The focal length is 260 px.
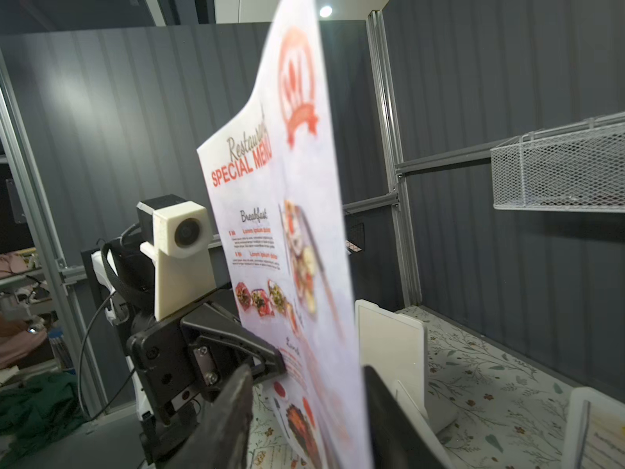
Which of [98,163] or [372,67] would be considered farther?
[372,67]

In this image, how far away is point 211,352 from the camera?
186mm

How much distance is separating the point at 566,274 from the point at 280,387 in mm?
649

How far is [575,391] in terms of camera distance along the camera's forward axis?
28.2 centimetres

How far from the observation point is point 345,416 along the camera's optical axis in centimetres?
7.9

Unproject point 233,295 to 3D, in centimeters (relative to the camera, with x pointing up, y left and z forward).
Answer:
(-4.4, 6.2, 20.3)

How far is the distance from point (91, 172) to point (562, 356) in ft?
3.828

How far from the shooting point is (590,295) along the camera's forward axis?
0.512m

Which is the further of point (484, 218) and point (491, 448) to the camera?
point (484, 218)

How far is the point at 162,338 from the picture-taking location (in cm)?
17.8

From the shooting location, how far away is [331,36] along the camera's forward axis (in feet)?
2.659

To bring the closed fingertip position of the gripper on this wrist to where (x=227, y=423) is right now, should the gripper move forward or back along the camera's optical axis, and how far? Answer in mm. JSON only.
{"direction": "back", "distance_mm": 25}

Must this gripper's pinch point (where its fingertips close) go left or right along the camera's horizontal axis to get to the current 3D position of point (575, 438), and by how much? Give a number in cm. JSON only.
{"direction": "right", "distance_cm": 27.5}

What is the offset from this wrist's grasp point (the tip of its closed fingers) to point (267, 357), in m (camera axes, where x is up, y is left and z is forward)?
(-0.020, 0.026, 0.063)

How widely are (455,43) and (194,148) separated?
27.78 inches

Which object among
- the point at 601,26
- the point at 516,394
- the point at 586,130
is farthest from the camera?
the point at 516,394

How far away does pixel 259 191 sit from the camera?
124 millimetres

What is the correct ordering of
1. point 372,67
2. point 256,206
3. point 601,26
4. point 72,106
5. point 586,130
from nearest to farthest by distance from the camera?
point 256,206
point 586,130
point 601,26
point 72,106
point 372,67

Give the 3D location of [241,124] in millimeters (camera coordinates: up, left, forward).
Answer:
(47, 33, 120)

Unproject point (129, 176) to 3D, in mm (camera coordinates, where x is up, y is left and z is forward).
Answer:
(143, 480, 677)

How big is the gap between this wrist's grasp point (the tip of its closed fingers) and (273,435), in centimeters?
56.7

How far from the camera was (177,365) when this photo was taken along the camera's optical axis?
0.609 ft

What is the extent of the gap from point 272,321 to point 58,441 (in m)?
0.868

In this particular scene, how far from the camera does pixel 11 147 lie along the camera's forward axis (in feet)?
1.913

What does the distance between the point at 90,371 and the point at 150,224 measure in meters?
0.772

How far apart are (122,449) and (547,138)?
3.211ft

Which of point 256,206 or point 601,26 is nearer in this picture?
point 256,206
